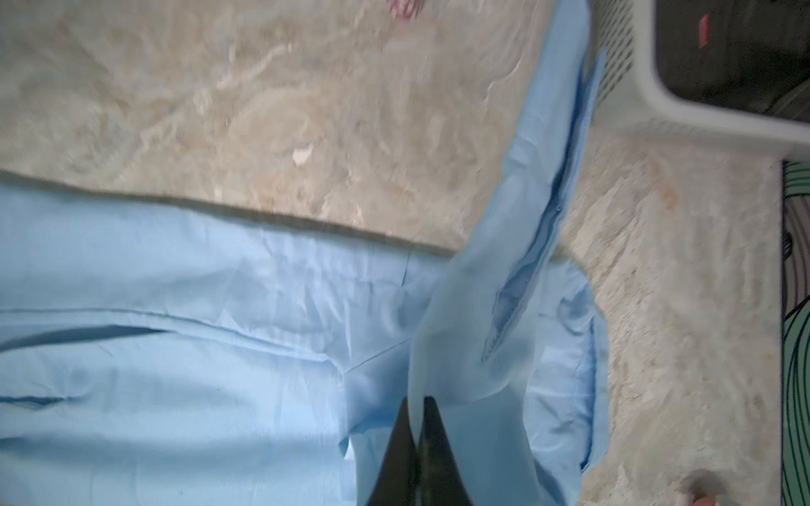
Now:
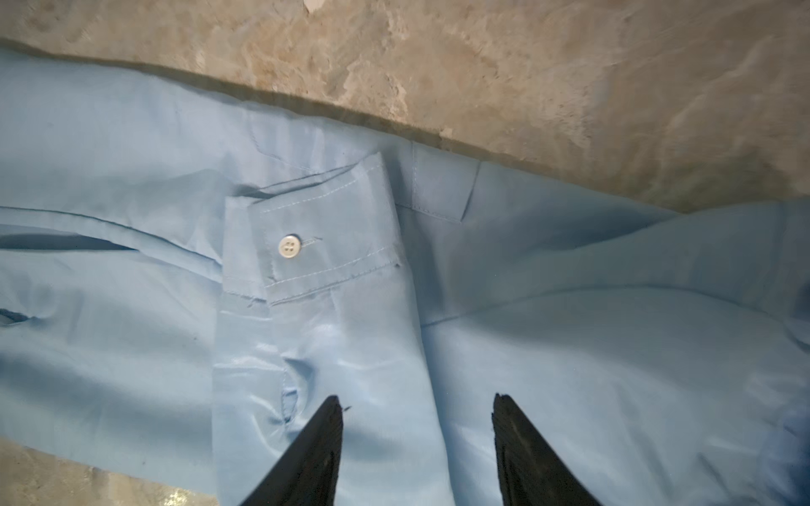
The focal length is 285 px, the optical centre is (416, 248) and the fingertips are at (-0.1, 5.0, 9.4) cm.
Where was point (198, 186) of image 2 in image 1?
[221, 280]
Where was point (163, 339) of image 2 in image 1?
[192, 394]
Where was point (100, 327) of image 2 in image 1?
[134, 395]
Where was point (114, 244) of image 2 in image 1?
[152, 329]
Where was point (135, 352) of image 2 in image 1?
[166, 409]
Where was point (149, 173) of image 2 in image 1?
[179, 274]
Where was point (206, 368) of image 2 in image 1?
[230, 410]
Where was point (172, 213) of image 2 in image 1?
[202, 302]
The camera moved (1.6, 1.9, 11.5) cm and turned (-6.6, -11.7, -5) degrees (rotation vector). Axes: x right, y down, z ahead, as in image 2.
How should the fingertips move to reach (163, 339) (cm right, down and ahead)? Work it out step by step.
In image 1: (192, 394)
Lens distortion: small
With the camera's turn undone = (192, 394) rotated by (6.6, 11.7, 5) degrees = (273, 326)
Disparity in x = 273 − 163 = 110 px
Pixels from centre = 273 − 416 = -143 px
Depth = (focal length × move right − pixels from centre × move ahead) ÷ disparity = (285 × 1.6 − (-143) × 11.5) ÷ 110 = (456 − (-1644.5)) ÷ 110 = 2100.5 ÷ 110 = 19.1 cm
Right of the camera ≈ -17.0 cm
Down from the camera ≈ 5.7 cm
Offset = (right, down, depth) − fingertips = (-17.0, 5.7, 19.1) − (-0.1, 5.0, 9.4) = (-16.9, 0.7, 9.7) cm
Between the fingers? no
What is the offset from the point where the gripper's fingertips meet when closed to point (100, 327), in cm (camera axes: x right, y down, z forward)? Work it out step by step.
In image 1: (134, 395)
Lens distortion: small
With the camera's turn undone = (134, 395) rotated by (6.6, 11.7, 5) degrees = (232, 319)
Disparity in x = 232 − 100 = 132 px
Pixels from centre = 232 − 416 = -184 px
Depth = (focal length × move right − pixels from centre × move ahead) ÷ disparity = (285 × 1.6 − (-184) × 11.5) ÷ 132 = (456 − (-2116)) ÷ 132 = 2572 ÷ 132 = 19.5 cm
Right of the camera ≈ -21.7 cm
Down from the camera ≈ 5.1 cm
Offset = (right, down, depth) − fingertips = (-21.7, 5.1, 19.5) − (-0.1, 5.0, 9.4) = (-21.6, 0.1, 10.1) cm
Between the fingers? no
